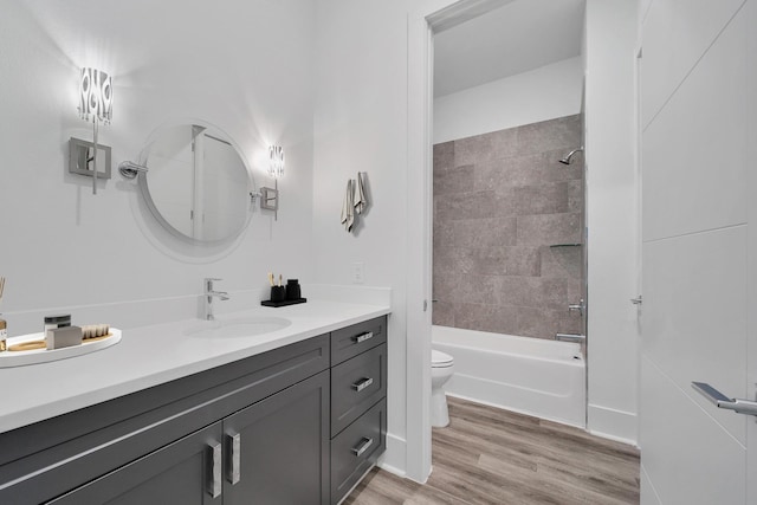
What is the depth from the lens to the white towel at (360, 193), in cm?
172.4
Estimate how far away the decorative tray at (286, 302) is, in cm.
165.6
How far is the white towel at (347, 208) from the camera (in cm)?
176.5
